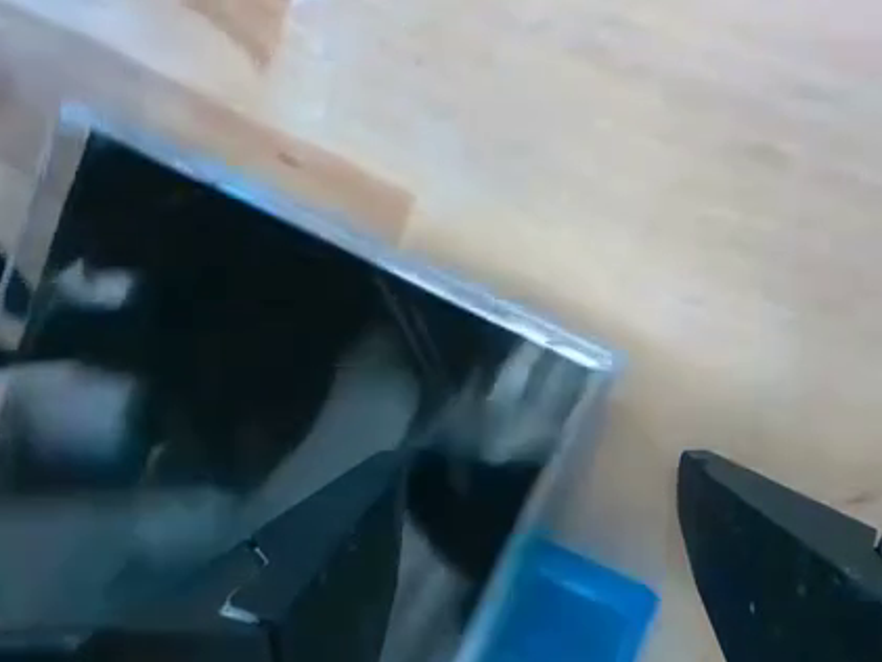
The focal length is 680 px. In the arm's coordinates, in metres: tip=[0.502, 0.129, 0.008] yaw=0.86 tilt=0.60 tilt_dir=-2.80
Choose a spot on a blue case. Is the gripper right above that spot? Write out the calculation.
Blue case: pixel (556, 625)
Spot straight below the gripper: (574, 483)
Offset right in the image ≈ -0.002 m
Offset up in the image ≈ -0.024 m
Image right, in the arm's axes = (cos(yaw), sin(yaw)) = (cos(0.86), sin(0.86)) = (0.652, 0.758)
Image up, in the arm's axes = (-sin(yaw), cos(yaw)) = (-0.758, 0.652)
Move = offset right * image right + offset up * image up = -0.002 * (0.652, 0.758) + (-0.024) * (-0.758, 0.652) = (0.017, -0.017) m
Goal = tip + move = (0.502, 0.129) + (0.017, -0.017) = (0.519, 0.112) m
Length of the move = sqrt(0.017^2 + (-0.017)^2) = 0.024 m
Lined up (within 0.02 m)? 0.024 >= 0.02, so no
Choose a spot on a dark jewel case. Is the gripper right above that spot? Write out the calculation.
Dark jewel case: pixel (244, 396)
Spot straight below the gripper: (574, 483)
Offset right in the image ≈ -0.068 m
Offset up in the image ≈ 0.011 m
Image right, in the arm's axes = (cos(yaw), sin(yaw)) = (cos(0.86), sin(0.86)) = (0.652, 0.758)
Image up, in the arm's axes = (-sin(yaw), cos(yaw)) = (-0.758, 0.652)
Move = offset right * image right + offset up * image up = -0.068 * (0.652, 0.758) + 0.011 * (-0.758, 0.652) = (-0.053, -0.044) m
Goal = tip + move = (0.502, 0.129) + (-0.053, -0.044) = (0.449, 0.085) m
Length of the move = sqrt((-0.053)^2 + (-0.044)^2) = 0.069 m
Lined up (within 0.02 m)? 0.069 >= 0.02, so no
